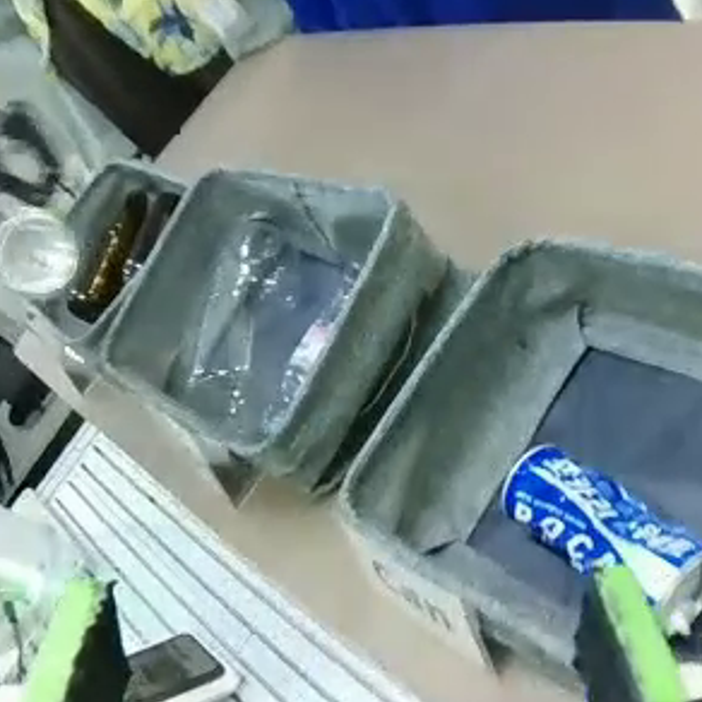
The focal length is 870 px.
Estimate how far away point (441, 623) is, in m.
0.490
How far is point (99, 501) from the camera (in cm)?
108.9
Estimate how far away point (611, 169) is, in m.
0.659
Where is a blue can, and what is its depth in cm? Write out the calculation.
Position in the image: (578, 508)
Opposite edges: (585, 573), (637, 497)
Apparent size = √((637 − 585)² + (573 − 497)²) = 92 px
Physical size ≈ 5.0 cm
Distance from the camera = focal length × physical size ÷ apparent size = 870 × 5.0 ÷ 92 = 47.3 cm
